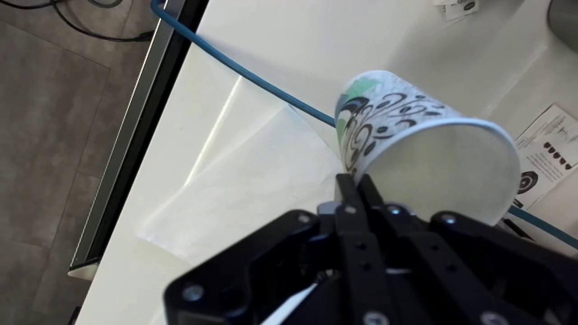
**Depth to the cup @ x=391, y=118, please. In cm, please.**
16.1 cm

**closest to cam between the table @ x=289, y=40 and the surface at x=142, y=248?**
the table @ x=289, y=40

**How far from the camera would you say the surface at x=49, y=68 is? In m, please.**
1.134 m

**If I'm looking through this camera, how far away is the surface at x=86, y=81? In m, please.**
1.175 m

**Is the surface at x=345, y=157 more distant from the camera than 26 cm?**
no

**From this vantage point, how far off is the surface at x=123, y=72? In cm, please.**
118.4 cm

